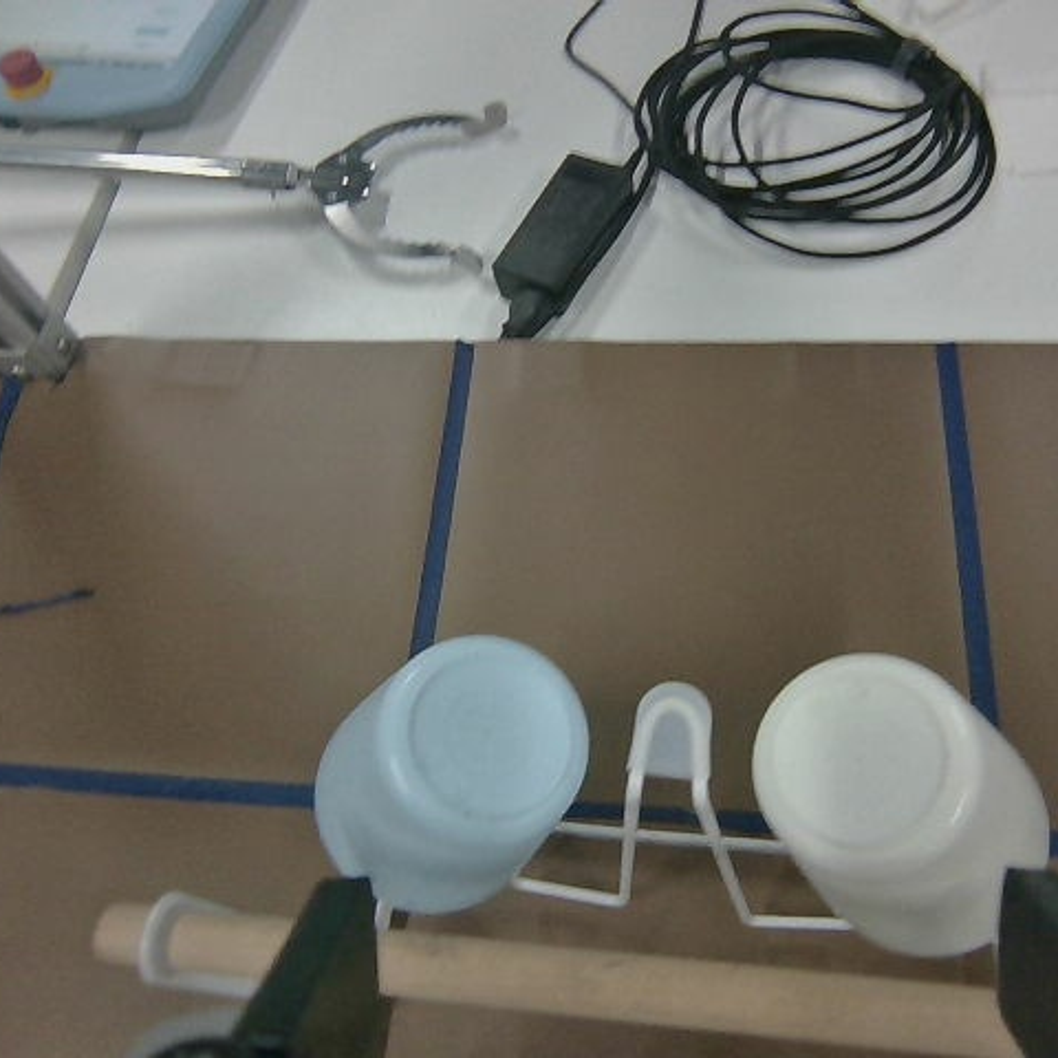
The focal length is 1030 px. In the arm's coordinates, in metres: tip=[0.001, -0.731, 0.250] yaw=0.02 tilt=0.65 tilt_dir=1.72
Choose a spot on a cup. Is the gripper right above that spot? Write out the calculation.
Cup: at (452, 772)
Going straight down, the gripper lands at: (702, 973)
Gap right in the image ≈ -0.063 m
Gap up in the image ≈ 0.051 m
Image right, in the arm's axes = (cos(yaw), sin(yaw)) = (cos(0.02), sin(0.02)) = (1.000, 0.020)
Image up, in the arm's axes = (-sin(yaw), cos(yaw)) = (-0.020, 1.000)
Move = gap right × image right + gap up × image up = -0.063 × (1.000, 0.020) + 0.051 × (-0.020, 1.000) = (-0.064, 0.050) m
Goal = tip + move = (0.001, -0.731) + (-0.064, 0.050) = (-0.063, -0.681) m
Length of the move = √((-0.064)² + 0.050²) = 0.081 m
Lined up (within 0.02 m)? 0.081 ≥ 0.02, so no
